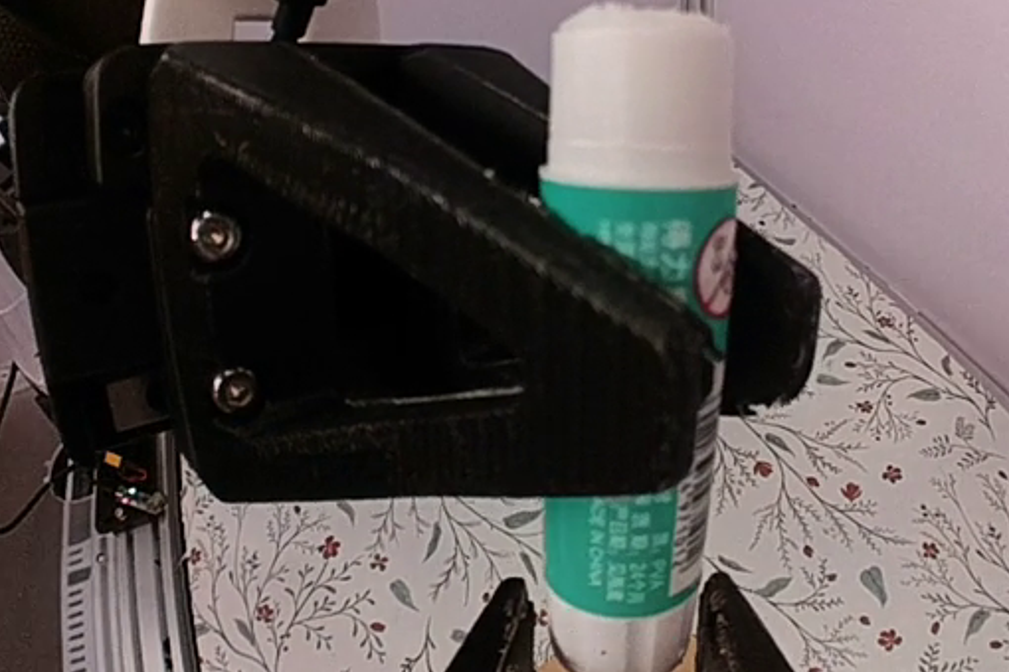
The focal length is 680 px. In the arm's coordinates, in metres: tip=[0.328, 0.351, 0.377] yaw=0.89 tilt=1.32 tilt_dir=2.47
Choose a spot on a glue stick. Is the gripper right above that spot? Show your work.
Glue stick: pixel (642, 103)
Spot straight below the gripper: (612, 601)
Offset right in the image ≈ 0.006 m
Offset up in the image ≈ 0.011 m
Image right, in the arm's axes = (cos(yaw), sin(yaw)) = (cos(0.89), sin(0.89)) = (0.629, 0.777)
Image up, in the arm's axes = (-sin(yaw), cos(yaw)) = (-0.777, 0.629)
Move = offset right × image right + offset up × image up = 0.006 × (0.629, 0.777) + 0.011 × (-0.777, 0.629) = (-0.005, 0.012) m
Target = tip + move = (0.328, 0.351) + (-0.005, 0.012) = (0.323, 0.363) m
Length of the move = √((-0.005)² + 0.012²) = 0.013 m
Lined up (within 0.02 m)? 0.013 < 0.02, so yes
